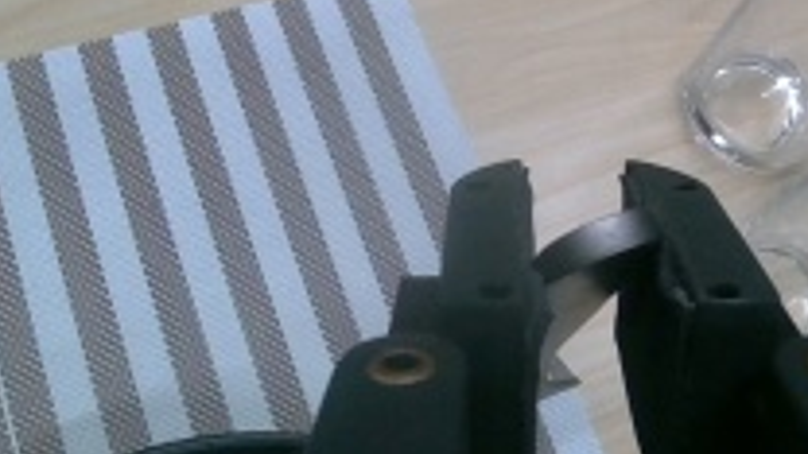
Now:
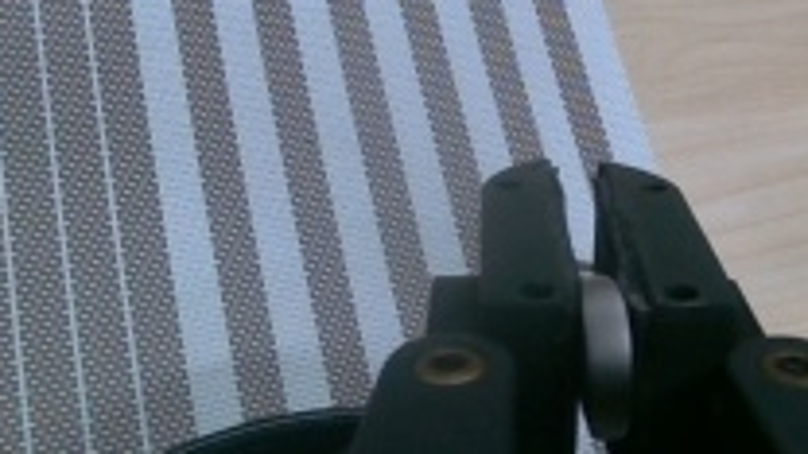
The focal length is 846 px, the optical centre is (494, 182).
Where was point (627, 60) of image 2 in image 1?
[449, 83]
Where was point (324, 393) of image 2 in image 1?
[186, 427]
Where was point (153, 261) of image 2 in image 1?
[19, 334]
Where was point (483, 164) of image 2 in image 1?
[316, 203]
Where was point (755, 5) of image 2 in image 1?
[571, 12]
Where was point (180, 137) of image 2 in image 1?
[33, 220]
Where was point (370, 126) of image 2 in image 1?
[209, 182]
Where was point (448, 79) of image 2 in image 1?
[279, 128]
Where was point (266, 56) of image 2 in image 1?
[106, 134]
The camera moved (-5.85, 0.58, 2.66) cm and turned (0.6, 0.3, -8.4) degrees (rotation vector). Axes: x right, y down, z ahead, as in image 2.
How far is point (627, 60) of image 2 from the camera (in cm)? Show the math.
Same point in image 1: (449, 83)
Lens distortion: small
Without the rotation = (449, 83) rotated by (-0.6, -0.3, 8.4) degrees = (459, 86)
Parallax in x = 459 - 627 = -168 px
Pixels from centre = 459 - 494 = -35 px
Depth = (focal length × move right - pixels from centre × move ahead) / parallax = (846 × (-5.85) - (-35) × 2.66) / (-168) = (-4949.1 - (-93.1)) / (-168) = -4856 / (-168) = 28.9 cm
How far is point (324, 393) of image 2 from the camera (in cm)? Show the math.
Same point in image 1: (186, 427)
Lens distortion: small
Without the rotation = (186, 427) rotated by (-0.6, -0.3, 8.4) degrees = (147, 389)
Parallax in x = 147 - 324 = -177 px
Pixels from centre = 147 - 494 = -347 px
Depth = (focal length × move right - pixels from centre × move ahead) / parallax = (846 × (-5.85) - (-347) × 2.66) / (-177) = (-4949.1 - (-923.02)) / (-177) = -4026.08 / (-177) = 22.7 cm
